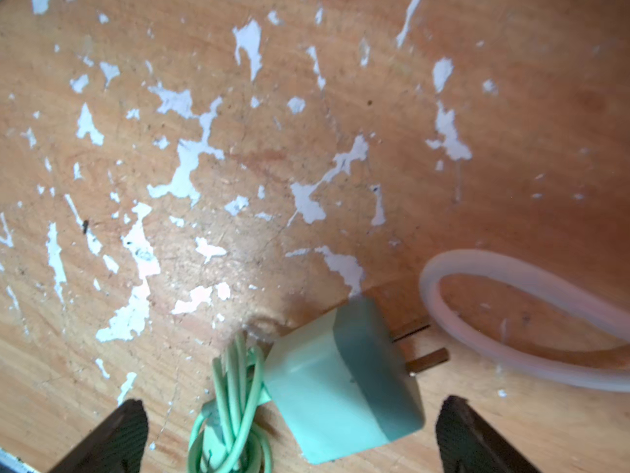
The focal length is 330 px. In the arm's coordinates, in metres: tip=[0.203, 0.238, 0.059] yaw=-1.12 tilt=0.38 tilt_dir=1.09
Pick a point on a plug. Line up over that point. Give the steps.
Plug: pixel (340, 383)
Going straight down, the gripper lands at: (301, 373)
Error right in the picture ≈ 0.013 m
Error up in the picture ≈ -0.002 m
Picture right, in the arm's axes = (cos(yaw), sin(yaw)) = (cos(-1.12), sin(-1.12)) = (0.436, -0.900)
Picture up, in the arm's axes = (-sin(yaw), cos(yaw)) = (0.900, 0.436)
Move = error right × picture right + error up × picture up = 0.013 × (0.436, -0.900) + (-0.002) × (0.900, 0.436) = (0.004, -0.013) m
New position = tip + move = (0.203, 0.238) + (0.004, -0.013) = (0.207, 0.225) m
Distance to move = √(0.004² + (-0.013)²) = 0.014 m
Lined up to begin with (within 0.02 m)? 0.014 < 0.02, so yes
